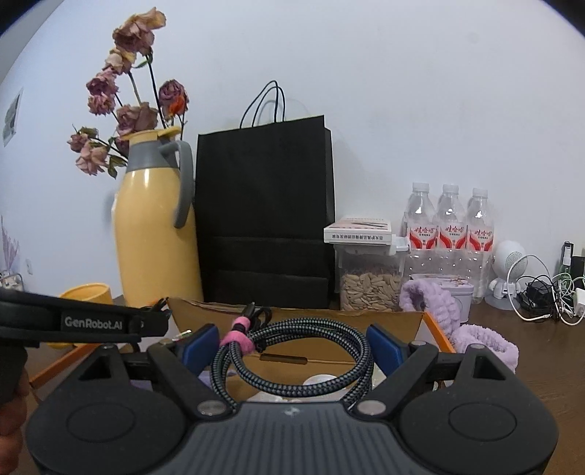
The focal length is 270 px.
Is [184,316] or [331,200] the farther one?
[331,200]

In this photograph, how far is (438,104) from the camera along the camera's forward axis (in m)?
0.423

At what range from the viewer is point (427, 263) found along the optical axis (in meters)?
0.461

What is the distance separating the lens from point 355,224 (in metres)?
0.424

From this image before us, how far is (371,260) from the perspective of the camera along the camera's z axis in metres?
0.409

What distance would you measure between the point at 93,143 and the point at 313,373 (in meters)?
0.575

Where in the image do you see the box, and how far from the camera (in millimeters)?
(205,311), 329 millimeters

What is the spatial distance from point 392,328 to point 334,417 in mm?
258

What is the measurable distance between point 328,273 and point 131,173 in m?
0.358

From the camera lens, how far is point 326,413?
0.054 meters

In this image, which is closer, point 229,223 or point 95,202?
point 229,223

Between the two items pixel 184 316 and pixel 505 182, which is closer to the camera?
pixel 184 316

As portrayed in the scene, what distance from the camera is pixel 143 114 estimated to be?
379 mm

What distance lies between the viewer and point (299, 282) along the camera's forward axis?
18.10 inches

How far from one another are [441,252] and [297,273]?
26.9 centimetres

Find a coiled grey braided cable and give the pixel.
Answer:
[311,329]

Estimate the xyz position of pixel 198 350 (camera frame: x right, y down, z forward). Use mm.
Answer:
(-40, 37, 107)

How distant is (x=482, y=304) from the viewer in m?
0.449

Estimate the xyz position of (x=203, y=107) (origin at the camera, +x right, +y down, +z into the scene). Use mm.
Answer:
(-215, -374, 549)
